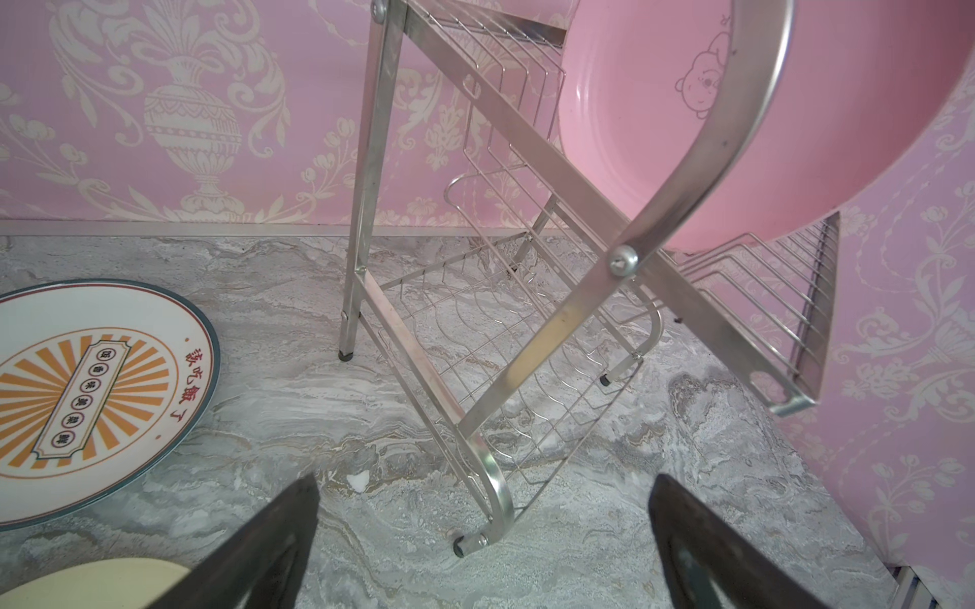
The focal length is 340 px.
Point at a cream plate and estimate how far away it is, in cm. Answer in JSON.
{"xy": [109, 351], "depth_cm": 31.4}
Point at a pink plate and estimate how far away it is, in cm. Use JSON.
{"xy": [875, 60], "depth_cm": 16.4}
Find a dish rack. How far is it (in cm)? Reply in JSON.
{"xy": [516, 333], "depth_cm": 52.9}
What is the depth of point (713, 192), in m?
0.10
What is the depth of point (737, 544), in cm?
6.9
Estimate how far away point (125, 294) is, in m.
0.33
